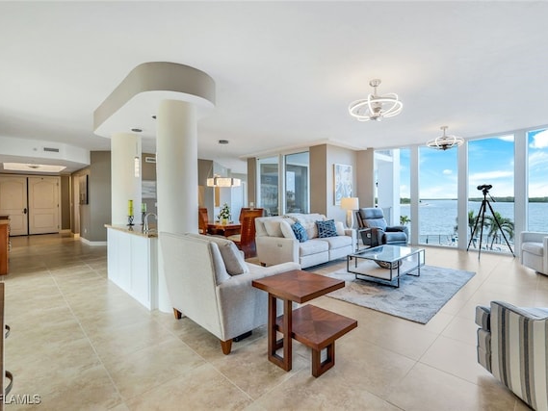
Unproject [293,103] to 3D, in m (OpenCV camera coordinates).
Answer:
(0.30, -1.54, 4.01)

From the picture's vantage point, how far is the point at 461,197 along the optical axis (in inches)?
250

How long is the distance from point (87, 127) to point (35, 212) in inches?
272

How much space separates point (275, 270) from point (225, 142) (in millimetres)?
5015

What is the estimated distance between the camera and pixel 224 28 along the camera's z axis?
2.23 meters

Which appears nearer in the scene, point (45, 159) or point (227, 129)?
point (227, 129)

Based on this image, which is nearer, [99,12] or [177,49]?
[99,12]

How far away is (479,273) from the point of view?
4316 mm

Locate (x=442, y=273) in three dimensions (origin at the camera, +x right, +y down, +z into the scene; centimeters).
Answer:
(277, 112, 428)

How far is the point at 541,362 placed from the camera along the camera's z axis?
141 cm

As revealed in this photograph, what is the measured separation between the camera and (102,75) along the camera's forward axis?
10.1 feet

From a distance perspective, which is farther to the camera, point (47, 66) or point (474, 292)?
point (474, 292)

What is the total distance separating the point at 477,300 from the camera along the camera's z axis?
10.5ft

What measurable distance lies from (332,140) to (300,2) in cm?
472

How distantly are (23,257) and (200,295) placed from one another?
6212 mm

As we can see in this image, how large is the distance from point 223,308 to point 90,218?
7.54 m

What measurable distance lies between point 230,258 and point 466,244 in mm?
6474

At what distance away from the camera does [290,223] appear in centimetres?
486

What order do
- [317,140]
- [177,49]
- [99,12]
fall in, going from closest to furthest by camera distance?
[99,12]
[177,49]
[317,140]

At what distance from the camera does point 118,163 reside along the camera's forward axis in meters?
4.60

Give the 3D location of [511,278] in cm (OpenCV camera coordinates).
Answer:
(373, 115, 404)

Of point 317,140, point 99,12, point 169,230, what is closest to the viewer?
point 99,12

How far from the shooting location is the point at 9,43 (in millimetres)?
2502
